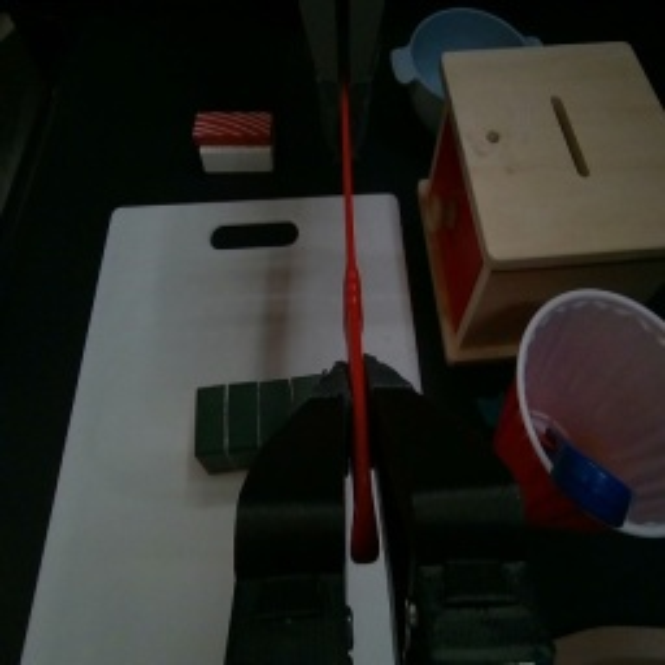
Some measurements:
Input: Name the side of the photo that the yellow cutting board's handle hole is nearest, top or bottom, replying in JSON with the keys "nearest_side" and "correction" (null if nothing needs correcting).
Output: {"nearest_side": "top", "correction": "The cutting board is white, not yellow."}
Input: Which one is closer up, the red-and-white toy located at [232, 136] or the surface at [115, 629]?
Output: the surface at [115, 629]
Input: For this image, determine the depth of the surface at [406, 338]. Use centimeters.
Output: 33.1 cm
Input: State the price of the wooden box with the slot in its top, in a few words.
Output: Can't tell from the photo.
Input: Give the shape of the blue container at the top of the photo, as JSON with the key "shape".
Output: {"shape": "round"}
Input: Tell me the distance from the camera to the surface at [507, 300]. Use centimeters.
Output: 25.5 cm
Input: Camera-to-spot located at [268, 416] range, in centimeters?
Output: 27.3 cm
